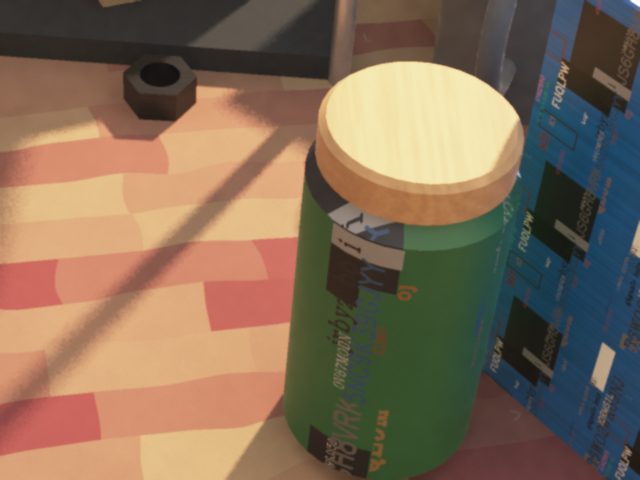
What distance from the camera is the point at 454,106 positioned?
1.373ft

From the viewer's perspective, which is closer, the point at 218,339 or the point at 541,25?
the point at 218,339

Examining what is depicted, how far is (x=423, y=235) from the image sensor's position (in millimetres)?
404

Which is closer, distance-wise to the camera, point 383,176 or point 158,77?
point 383,176

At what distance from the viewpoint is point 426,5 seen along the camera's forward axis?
0.677 m

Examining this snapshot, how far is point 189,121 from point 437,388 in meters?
0.202

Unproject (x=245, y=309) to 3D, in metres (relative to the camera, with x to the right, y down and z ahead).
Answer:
(-0.026, 0.025, 0.531)

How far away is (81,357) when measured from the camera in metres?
0.508

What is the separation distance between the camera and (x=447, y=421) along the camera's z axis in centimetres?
46.4

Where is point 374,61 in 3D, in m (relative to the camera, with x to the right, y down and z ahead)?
(0.023, -0.076, 0.643)

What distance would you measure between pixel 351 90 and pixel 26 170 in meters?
0.197

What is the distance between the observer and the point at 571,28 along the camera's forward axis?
415 millimetres

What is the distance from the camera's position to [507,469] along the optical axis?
0.488 m

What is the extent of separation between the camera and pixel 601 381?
46.8 cm

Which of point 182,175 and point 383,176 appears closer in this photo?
point 383,176

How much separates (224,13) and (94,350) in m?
0.189

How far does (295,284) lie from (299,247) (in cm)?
1.6
